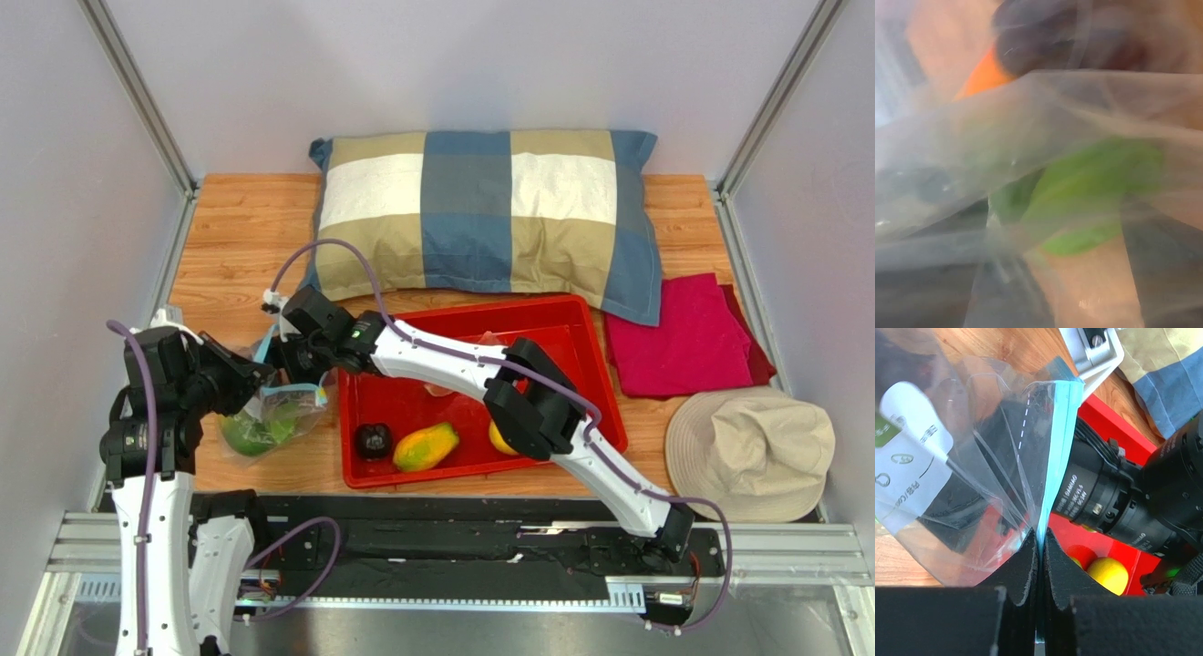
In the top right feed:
Tell me the distance from the viewpoint to the point at (x=1150, y=17). Give it in centimeters. Round it. Digits only.
16
Tell me the distance between the camera and the point at (x=1113, y=70). Give it in centimeters. Round it. Digits only.
17
Depth estimate for the point at (x=1114, y=62), please. Give it in centimeters. Round it. Digits only.
17
Pick the nearer of the point at (x=918, y=64) and the point at (x=1163, y=67).
point at (x=1163, y=67)
Going by depth from the camera, is the point at (x=1174, y=156) the nearer one relative to the point at (x=941, y=45)?
yes
Straight-line distance, the point at (x=918, y=64) to the point at (x=1113, y=70), in centimeters? Round it. Digits only.
25
